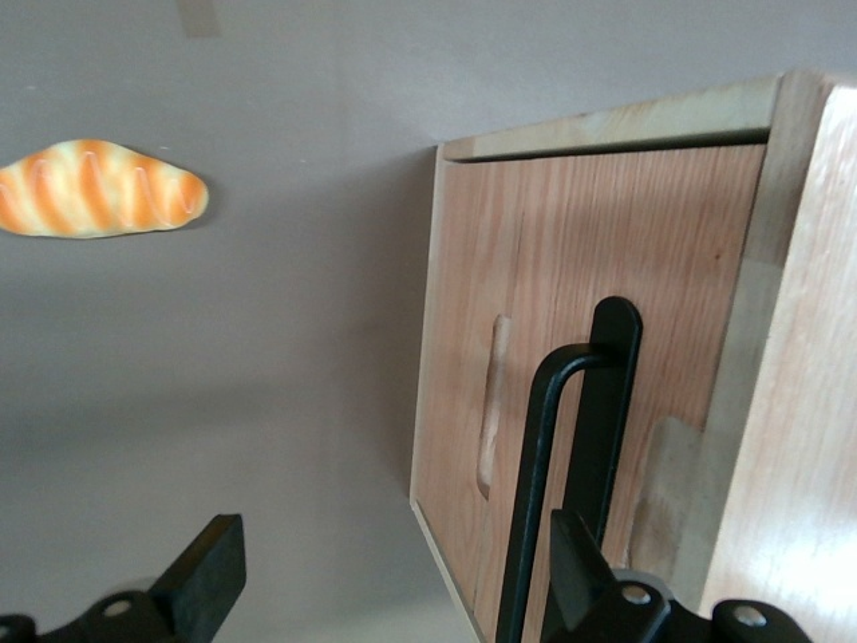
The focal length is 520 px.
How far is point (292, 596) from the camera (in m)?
0.499
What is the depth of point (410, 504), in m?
0.512
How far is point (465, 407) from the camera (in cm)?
37.5
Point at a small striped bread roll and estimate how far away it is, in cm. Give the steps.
Pixel: (87, 188)
Endpoints: (103, 141), (103, 236)
Size in pixels = 236 - 141 = 95 px
Real size ≈ 6.2 cm
Distance from the camera = focal length * real size / size in pixels = 520 * 6.2 / 95 = 33.9 cm
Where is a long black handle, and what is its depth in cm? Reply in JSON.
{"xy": [608, 358], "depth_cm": 20.8}
